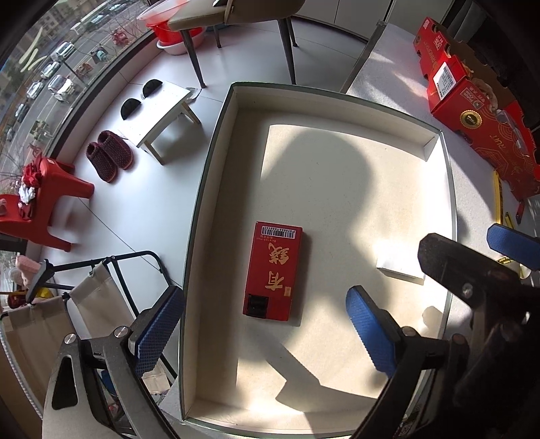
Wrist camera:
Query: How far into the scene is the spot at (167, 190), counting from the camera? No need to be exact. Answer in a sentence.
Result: It's roughly 75 cm from the lens.
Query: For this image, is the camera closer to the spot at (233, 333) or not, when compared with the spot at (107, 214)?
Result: yep
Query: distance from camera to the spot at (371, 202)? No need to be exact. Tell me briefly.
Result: 16 cm from the camera.
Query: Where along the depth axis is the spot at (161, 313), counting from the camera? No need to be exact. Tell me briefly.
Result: 8 cm from the camera.
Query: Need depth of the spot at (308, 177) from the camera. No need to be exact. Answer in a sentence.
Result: It's 16 cm away.
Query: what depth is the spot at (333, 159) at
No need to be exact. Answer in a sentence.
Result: The spot at (333, 159) sits about 16 cm away.
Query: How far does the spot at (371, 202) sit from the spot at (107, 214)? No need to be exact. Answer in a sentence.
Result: It's about 100 cm.
